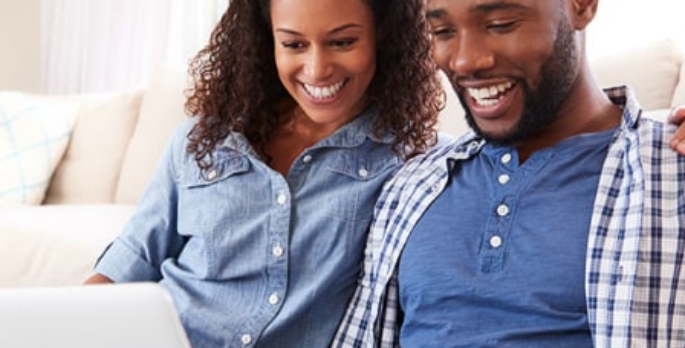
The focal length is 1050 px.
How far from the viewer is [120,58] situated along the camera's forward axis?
358 cm

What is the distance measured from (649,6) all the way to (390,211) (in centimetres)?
197

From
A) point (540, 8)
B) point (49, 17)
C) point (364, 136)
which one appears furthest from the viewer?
point (49, 17)

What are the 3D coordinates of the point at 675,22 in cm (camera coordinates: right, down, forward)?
(89, -41, 289)

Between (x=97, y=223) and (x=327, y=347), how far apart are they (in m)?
1.01

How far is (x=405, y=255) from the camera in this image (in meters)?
1.10

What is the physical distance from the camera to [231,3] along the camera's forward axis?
55.0 inches

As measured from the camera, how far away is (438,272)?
3.44ft

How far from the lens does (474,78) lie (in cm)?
106

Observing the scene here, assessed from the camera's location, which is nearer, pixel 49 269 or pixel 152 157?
pixel 49 269

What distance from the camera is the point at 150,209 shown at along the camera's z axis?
4.44 feet

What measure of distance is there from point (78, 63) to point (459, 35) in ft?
9.34

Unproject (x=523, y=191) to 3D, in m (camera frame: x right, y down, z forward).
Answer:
(0.18, 0.02, 1.03)

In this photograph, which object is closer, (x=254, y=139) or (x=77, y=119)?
(x=254, y=139)

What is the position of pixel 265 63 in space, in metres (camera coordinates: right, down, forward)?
(-0.10, -0.14, 1.37)

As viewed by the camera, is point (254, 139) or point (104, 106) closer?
point (254, 139)

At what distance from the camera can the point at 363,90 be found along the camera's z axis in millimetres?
1271

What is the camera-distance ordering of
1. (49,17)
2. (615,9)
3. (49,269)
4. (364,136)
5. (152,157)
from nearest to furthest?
(364,136), (49,269), (152,157), (615,9), (49,17)

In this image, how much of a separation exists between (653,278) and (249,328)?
18.2 inches

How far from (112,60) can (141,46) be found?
0.46 feet

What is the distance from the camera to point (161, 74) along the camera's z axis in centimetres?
267

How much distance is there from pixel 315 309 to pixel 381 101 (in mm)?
277

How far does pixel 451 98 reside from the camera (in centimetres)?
196
